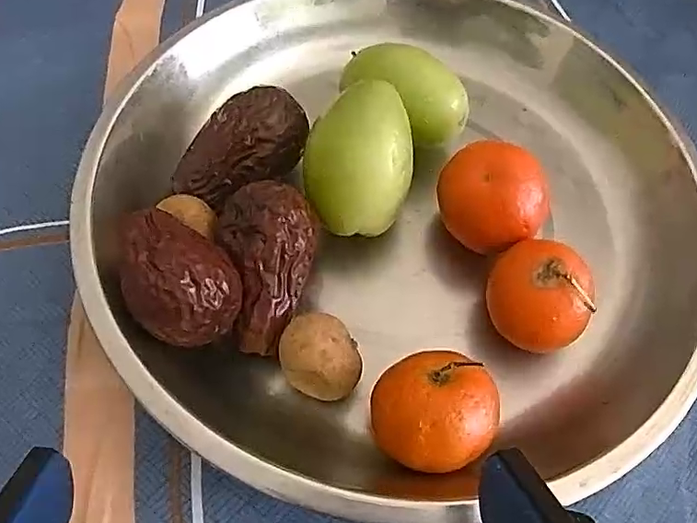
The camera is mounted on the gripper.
**Question:** Would turning the camera left reduce the error in centring the metal bowl near column 588, row 410?
**Answer:** no

**Question:** If a gradient fades the image to black at its bottom edge, which of the orange near column 435, row 406 or the green mango-like fruit near column 358, row 148 would be dimmed more?
**Answer:** the orange

**Question:** Tearing strips off a print of this image starting at its top, which of the green mango-like fruit near column 358, row 148 or the orange near column 435, row 406 is torn away first?
**Answer:** the green mango-like fruit

